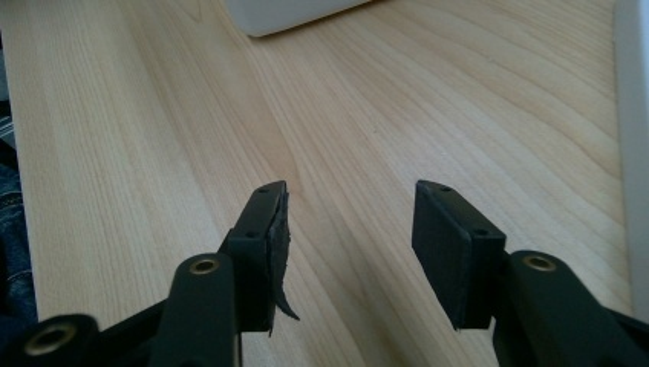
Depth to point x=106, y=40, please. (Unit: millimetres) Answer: It's about 213 millimetres away.
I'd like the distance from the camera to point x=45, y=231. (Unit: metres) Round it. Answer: It's 0.16 metres away.
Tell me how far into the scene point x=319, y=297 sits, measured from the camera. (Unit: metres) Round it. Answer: Maybe 0.12 metres.
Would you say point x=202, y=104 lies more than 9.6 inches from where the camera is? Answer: no
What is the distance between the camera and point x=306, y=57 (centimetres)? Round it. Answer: I'd estimate 18 centimetres.
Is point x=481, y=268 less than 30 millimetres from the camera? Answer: no
